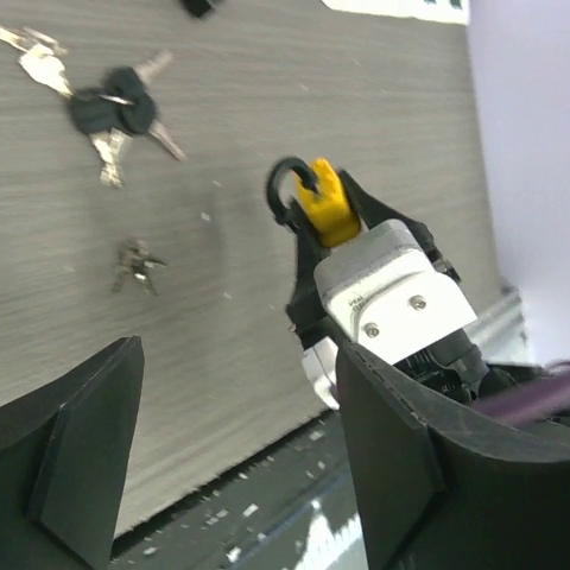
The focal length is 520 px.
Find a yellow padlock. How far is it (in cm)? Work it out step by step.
Position in the image: (325, 204)
Opposite edges: (305, 213), (344, 193)
Apparent size = √((344 - 305)² + (213 - 193)²) = 44 px
Actual size ≈ 2.6 cm
Distance = focal length × actual size / apparent size = 520 × 2.6 / 44 = 30.7 cm
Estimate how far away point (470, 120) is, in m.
0.699
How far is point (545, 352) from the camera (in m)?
0.784
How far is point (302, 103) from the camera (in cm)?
46.6
